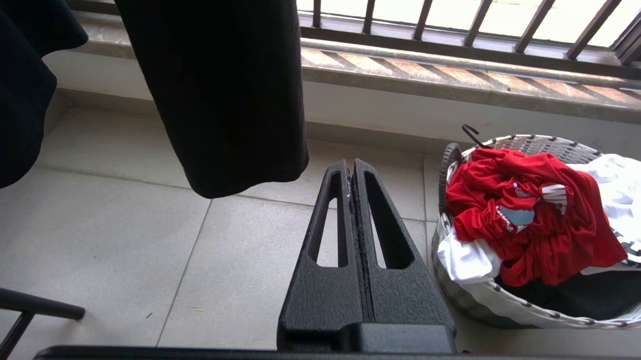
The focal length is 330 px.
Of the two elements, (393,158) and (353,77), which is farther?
(393,158)

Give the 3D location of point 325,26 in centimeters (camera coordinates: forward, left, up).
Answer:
(81.7, -1.8, 39.5)

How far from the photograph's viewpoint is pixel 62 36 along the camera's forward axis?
1.421ft

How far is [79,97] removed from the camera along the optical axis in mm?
1042

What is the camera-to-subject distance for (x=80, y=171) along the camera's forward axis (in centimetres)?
94.9

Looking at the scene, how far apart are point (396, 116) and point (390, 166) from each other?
0.533ft

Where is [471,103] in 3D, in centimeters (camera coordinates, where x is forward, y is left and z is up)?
(83.5, -39.7, 20.7)

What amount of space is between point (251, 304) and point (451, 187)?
1.711ft

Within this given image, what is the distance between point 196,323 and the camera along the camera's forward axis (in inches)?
29.18

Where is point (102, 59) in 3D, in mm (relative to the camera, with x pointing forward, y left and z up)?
(889, 590, 342)

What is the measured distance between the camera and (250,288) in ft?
2.583

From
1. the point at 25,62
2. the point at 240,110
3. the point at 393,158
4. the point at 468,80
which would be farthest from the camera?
the point at 393,158

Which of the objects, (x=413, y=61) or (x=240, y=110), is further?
(x=413, y=61)

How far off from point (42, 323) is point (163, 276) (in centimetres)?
26.2

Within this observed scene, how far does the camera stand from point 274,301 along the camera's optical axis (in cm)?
77.3

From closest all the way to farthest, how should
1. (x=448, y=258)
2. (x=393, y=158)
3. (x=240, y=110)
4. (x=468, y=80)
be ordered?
(x=240, y=110), (x=448, y=258), (x=468, y=80), (x=393, y=158)

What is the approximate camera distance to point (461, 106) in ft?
2.774

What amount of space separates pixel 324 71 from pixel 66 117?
860 mm

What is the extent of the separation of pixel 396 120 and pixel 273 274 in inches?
21.21

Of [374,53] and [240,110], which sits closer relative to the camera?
[240,110]

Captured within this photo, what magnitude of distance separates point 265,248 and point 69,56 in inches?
30.08

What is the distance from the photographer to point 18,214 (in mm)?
873

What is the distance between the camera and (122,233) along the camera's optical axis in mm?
854
